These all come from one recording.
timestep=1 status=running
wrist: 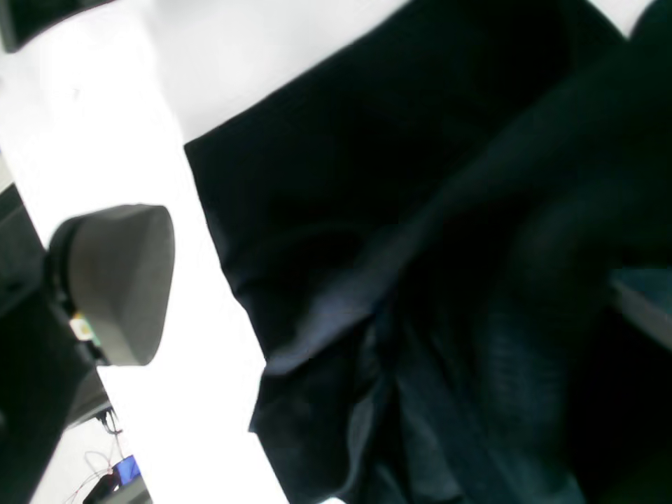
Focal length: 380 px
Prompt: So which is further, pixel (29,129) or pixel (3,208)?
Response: pixel (3,208)

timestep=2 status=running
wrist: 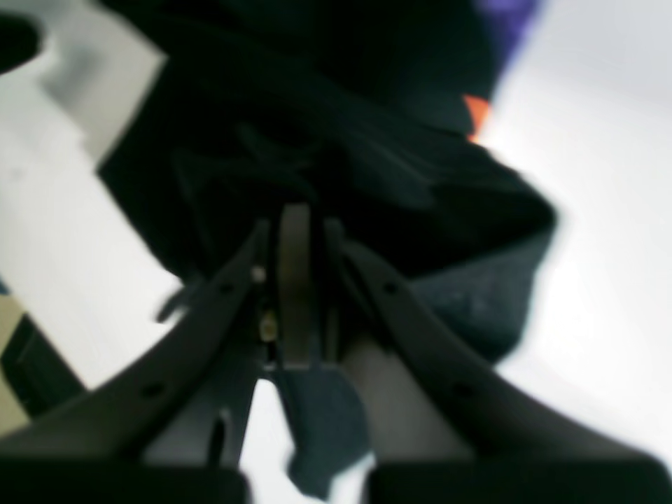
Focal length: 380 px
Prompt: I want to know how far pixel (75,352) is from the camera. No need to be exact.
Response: 12 inches

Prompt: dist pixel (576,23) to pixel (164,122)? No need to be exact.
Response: 11 inches

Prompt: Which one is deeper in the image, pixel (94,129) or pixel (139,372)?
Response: pixel (94,129)

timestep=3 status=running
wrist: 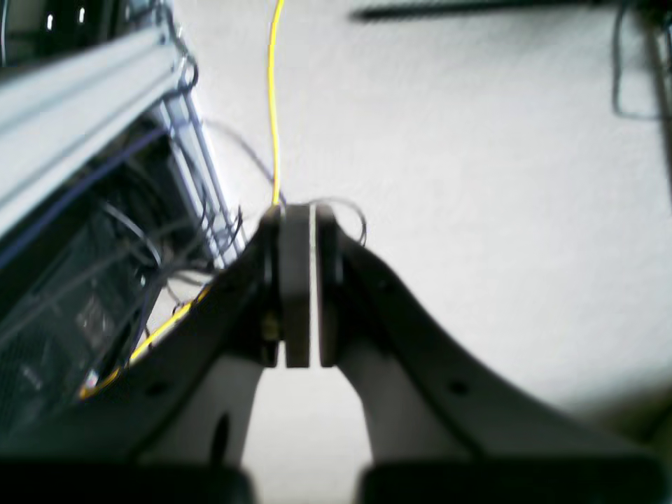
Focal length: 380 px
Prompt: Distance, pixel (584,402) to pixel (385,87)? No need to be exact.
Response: 43 inches

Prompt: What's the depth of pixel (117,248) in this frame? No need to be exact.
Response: 22 inches

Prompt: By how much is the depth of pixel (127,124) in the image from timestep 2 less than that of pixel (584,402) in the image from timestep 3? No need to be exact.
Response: 33 inches

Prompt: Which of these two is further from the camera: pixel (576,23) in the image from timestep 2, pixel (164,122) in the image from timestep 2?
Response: pixel (164,122) in the image from timestep 2

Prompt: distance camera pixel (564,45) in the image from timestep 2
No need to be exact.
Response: 9 inches

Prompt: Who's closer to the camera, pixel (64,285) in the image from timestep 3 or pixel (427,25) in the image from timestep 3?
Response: pixel (64,285) in the image from timestep 3

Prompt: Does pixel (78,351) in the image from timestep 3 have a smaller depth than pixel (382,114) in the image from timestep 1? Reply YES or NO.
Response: NO

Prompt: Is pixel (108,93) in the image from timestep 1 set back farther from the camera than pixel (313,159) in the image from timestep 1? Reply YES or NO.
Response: YES

